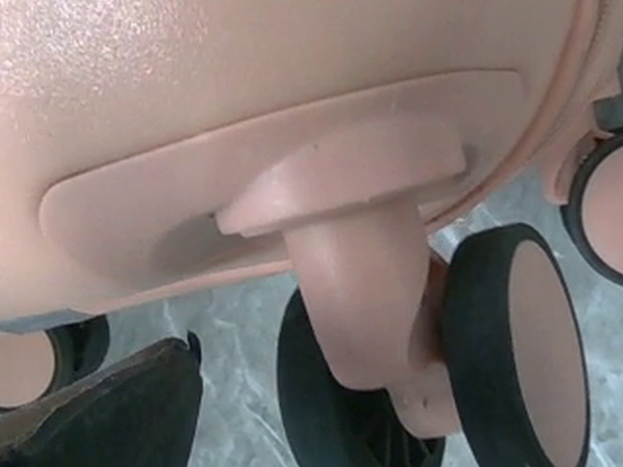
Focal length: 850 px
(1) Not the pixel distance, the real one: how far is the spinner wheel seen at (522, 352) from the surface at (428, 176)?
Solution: about 0.038 m
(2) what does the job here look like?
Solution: handling a wheeled pink suitcase
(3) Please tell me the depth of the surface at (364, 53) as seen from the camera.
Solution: about 0.133 m
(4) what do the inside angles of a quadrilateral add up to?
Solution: they add up to 360 degrees.
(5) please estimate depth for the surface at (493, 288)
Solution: about 0.151 m
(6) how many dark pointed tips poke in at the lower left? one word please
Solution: one
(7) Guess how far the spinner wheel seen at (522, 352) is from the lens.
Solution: about 0.151 m
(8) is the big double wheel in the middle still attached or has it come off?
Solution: it's still attached.
